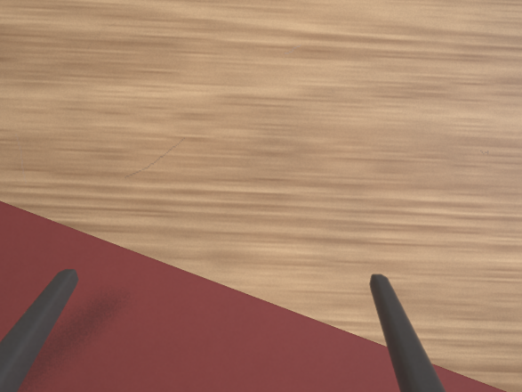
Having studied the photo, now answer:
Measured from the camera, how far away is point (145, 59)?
0.180m

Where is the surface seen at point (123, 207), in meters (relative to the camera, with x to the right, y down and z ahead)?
(-0.063, 0.005, 0.179)

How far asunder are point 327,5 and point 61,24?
4.90 inches

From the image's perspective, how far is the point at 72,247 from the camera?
177mm

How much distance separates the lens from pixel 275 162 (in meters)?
0.180

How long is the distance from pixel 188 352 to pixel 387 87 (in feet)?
0.499

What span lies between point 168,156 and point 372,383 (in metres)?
0.139

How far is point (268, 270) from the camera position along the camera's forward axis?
0.178 metres

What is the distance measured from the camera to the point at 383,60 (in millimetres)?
181

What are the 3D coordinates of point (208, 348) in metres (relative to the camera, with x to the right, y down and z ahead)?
(-0.024, 0.069, 0.176)

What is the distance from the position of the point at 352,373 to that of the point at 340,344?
14mm

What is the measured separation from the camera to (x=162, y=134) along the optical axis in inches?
7.07

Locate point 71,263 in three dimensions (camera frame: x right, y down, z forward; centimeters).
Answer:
(-8.6, 3.0, 17.7)

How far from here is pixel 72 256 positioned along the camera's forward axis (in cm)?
17.7

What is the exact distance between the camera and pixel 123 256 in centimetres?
17.7

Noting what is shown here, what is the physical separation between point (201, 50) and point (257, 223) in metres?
0.084

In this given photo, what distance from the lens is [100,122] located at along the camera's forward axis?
0.180 m

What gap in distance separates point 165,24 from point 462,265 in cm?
17.8
